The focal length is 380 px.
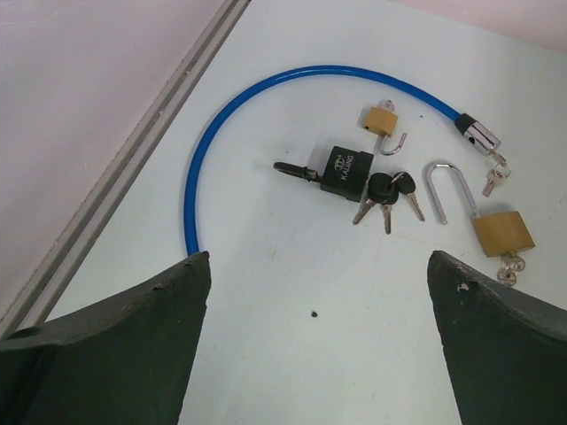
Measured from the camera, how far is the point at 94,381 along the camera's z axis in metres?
0.077

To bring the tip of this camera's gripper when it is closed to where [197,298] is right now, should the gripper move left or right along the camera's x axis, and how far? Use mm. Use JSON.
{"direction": "left", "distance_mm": 44}

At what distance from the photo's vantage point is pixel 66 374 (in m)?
0.069

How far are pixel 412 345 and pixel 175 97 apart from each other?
408 millimetres

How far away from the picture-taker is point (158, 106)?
52.0 cm

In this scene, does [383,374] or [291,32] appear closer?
[383,374]

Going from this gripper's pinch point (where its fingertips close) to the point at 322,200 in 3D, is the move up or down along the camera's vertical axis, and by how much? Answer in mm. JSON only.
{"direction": "up", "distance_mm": 33}

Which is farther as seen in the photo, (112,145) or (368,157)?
(112,145)

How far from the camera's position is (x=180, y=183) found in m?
0.430

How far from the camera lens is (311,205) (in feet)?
1.382

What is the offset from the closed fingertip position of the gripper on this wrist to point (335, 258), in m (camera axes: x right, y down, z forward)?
(0.041, 0.028, 0.246)

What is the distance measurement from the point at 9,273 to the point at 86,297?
0.089 metres

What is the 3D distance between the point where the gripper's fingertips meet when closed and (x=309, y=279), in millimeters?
241

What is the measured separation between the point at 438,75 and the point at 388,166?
179mm

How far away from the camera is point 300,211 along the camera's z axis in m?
0.418

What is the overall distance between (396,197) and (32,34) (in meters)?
0.370

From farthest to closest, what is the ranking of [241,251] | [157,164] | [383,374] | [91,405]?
[157,164]
[241,251]
[383,374]
[91,405]

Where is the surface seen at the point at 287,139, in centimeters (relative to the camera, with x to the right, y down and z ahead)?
(0.6, -8.8, 46.0)

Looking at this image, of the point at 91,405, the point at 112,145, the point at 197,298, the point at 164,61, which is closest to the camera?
the point at 91,405

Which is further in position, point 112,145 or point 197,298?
point 112,145

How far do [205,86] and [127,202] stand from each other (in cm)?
17.9

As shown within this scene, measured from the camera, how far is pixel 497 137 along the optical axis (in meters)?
0.442

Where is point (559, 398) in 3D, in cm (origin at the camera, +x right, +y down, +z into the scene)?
(4.9, 3.3, 6.2)

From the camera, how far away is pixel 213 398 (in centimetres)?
33.6

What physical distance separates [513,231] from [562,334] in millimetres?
388

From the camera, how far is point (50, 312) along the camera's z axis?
1.217ft

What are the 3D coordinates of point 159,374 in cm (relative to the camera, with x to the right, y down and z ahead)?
(-3.3, 4.4, 10.6)
